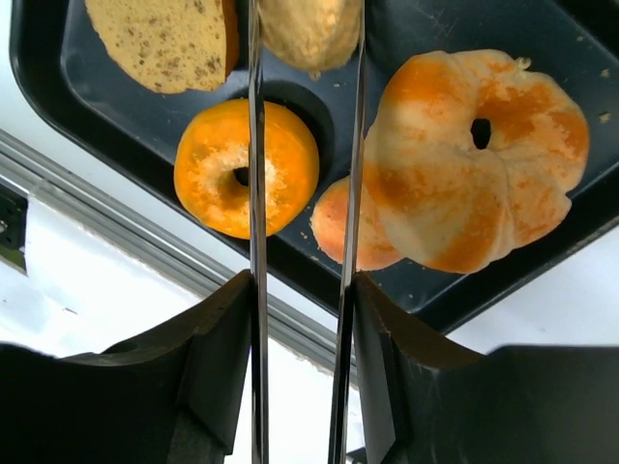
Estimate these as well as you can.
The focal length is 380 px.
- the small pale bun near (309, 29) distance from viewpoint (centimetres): 17.2
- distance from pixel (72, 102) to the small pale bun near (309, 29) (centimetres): 19.1
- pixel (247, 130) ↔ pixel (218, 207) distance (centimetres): 6.0
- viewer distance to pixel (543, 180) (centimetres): 17.5
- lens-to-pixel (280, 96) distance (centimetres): 22.9
